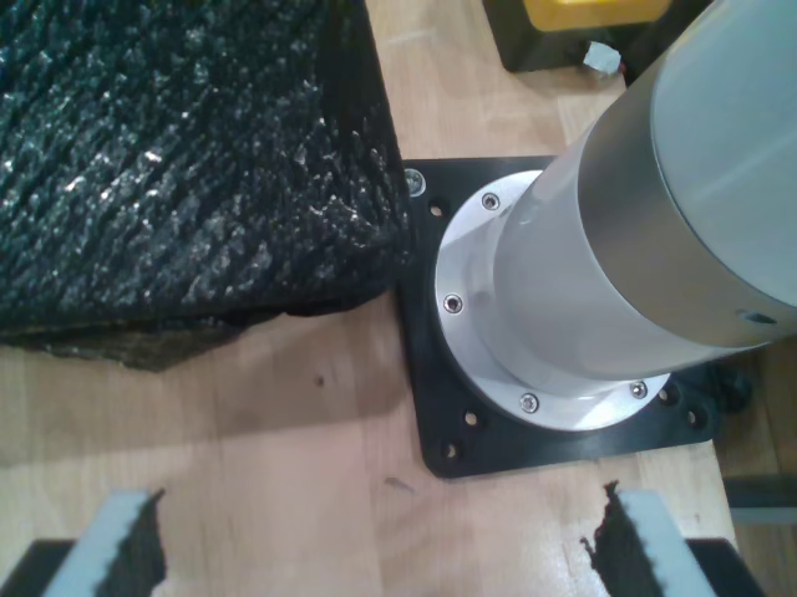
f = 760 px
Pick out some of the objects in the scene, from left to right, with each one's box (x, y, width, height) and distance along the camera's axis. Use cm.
1. black plastic-wrapped box: [0, 0, 412, 369]; 22.7 cm
2. yellow and black device: [483, 0, 228, 75]; 36.8 cm

